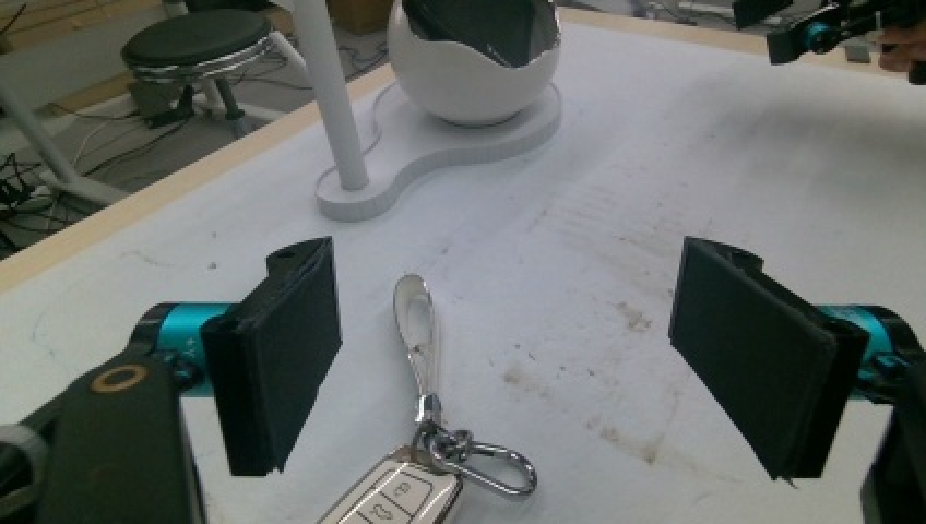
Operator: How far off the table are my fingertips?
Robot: 120 millimetres.
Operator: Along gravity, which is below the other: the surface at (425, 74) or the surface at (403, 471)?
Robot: The surface at (403, 471).
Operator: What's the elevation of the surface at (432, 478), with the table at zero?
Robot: 16 millimetres.
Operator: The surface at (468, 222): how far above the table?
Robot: 0 millimetres.
